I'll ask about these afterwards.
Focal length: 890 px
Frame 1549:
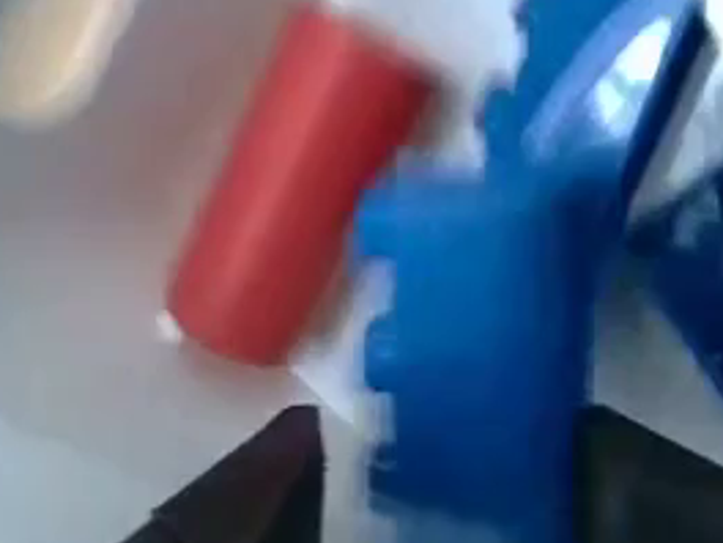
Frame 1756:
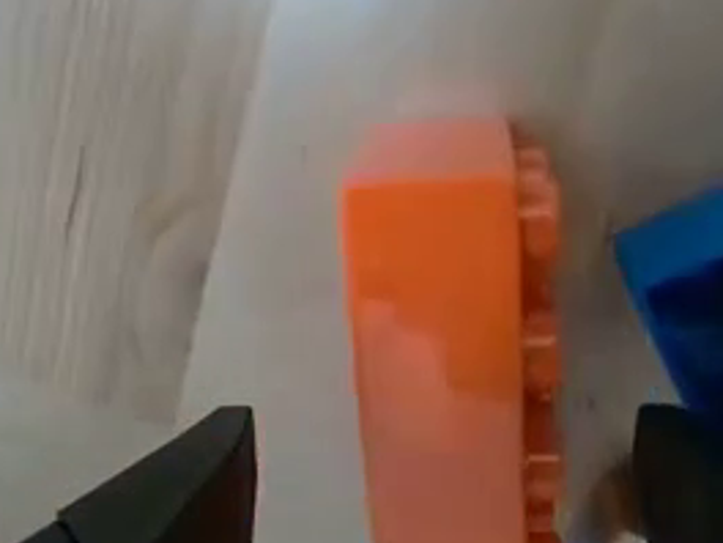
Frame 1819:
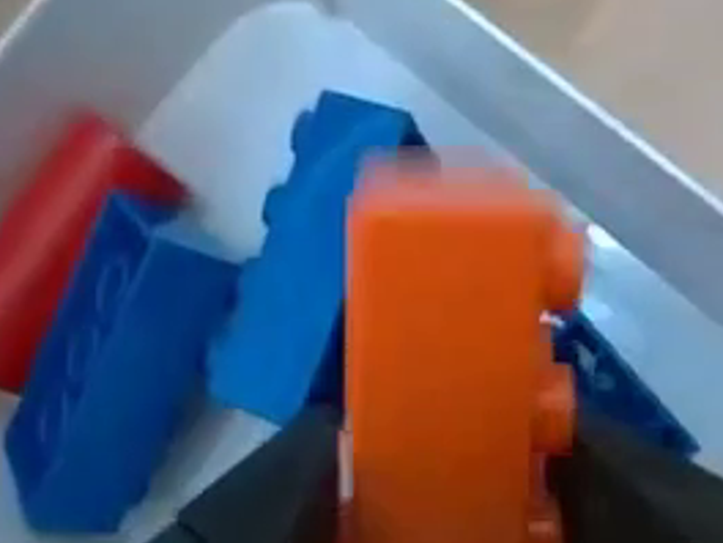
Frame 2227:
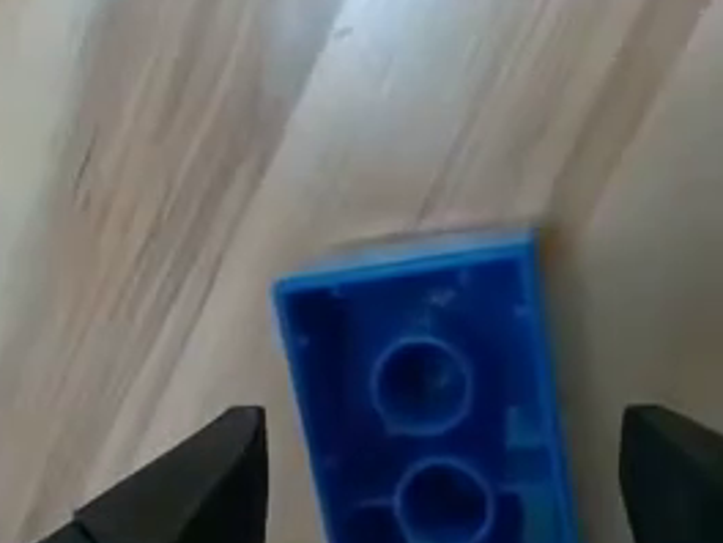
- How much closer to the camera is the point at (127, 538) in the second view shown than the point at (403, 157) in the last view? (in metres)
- 0.054m
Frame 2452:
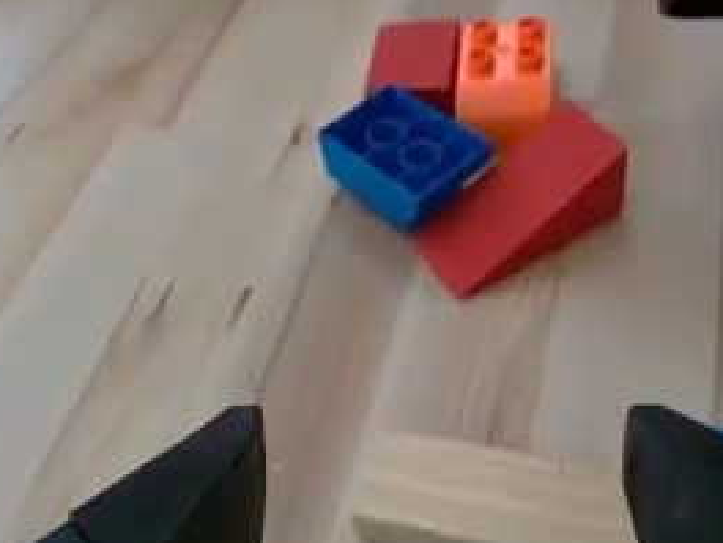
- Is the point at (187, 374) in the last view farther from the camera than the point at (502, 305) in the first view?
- yes
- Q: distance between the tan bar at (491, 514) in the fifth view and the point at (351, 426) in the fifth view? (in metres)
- roughly 0.053m
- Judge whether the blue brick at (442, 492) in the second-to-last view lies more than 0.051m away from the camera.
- yes
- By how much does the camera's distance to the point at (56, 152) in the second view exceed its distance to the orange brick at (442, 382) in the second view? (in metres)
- roughly 0.030m
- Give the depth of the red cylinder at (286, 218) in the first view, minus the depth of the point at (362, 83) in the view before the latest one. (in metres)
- 0.024m
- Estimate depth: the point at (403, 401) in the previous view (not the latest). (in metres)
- roughly 0.121m
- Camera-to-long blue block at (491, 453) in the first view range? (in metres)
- roughly 0.107m
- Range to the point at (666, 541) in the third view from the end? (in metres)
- roughly 0.073m
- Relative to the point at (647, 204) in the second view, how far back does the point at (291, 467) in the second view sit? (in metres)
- roughly 0.025m
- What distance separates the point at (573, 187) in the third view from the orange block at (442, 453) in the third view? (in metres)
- roughly 0.109m
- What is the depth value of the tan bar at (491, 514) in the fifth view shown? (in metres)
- roughly 0.199m
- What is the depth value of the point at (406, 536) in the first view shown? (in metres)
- roughly 0.111m
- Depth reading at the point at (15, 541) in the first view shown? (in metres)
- roughly 0.123m
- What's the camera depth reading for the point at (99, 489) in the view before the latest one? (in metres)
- roughly 0.147m
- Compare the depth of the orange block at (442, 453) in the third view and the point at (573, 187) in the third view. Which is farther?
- the point at (573, 187) in the third view
